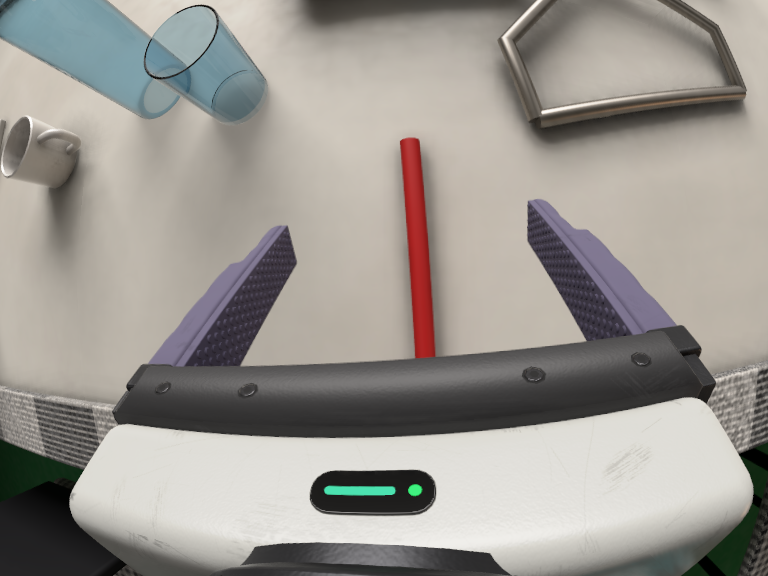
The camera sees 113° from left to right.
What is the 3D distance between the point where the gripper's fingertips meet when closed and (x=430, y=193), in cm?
10.4

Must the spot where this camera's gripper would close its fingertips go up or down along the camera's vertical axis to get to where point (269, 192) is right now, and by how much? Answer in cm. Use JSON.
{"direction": "up", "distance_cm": 5.1}

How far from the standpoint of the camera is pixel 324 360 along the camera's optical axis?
1.006 ft

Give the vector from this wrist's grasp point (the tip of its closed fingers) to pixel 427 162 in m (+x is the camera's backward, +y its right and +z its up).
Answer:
(-0.092, 0.022, 0.069)

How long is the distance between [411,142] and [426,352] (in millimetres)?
159

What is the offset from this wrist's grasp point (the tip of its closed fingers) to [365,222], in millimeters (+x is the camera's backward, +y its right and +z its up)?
(-98, -27, 21)

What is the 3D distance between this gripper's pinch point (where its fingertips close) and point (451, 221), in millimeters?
100

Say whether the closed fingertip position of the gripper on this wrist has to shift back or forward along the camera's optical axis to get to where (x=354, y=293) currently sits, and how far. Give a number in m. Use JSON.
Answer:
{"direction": "forward", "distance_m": 0.099}

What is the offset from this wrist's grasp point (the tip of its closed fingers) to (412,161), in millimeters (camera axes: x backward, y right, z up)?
(-78, 9, 65)

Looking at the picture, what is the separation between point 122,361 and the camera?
1.099 ft

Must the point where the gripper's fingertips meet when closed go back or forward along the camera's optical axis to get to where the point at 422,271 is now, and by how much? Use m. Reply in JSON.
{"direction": "forward", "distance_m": 0.077}

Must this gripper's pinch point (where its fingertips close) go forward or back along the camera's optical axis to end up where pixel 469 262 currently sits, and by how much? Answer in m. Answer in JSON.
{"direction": "forward", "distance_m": 0.087}

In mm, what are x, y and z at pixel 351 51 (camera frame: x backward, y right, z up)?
(-307, -29, 214)

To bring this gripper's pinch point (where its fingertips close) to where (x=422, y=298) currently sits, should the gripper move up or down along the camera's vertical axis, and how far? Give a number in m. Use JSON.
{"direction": "down", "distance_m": 0.038}

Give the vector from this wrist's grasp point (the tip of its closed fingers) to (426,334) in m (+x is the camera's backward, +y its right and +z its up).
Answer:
(-0.076, 0.018, -0.064)

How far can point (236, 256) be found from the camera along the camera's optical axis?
1.042 ft

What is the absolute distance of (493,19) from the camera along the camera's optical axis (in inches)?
11.46

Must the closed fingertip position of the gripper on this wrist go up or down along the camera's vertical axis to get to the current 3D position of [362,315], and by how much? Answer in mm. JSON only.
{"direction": "down", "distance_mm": 52}
